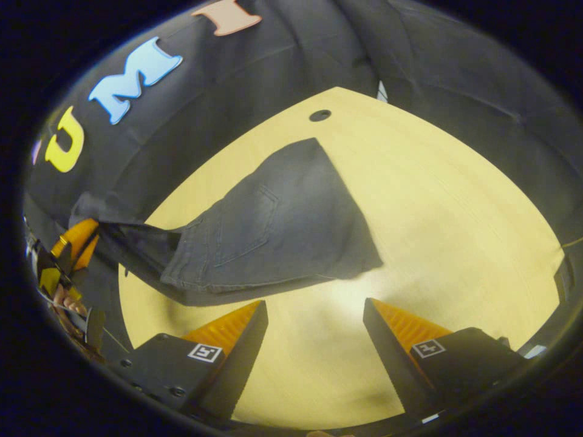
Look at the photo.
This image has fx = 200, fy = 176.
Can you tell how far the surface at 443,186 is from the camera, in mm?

204 millimetres

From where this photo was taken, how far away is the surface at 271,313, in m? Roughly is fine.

0.24 metres

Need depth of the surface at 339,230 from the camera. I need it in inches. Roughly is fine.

8 inches

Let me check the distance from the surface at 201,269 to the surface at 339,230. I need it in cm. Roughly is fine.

22 centimetres

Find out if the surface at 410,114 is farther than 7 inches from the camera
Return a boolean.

True

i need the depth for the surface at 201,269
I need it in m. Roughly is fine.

0.28 metres

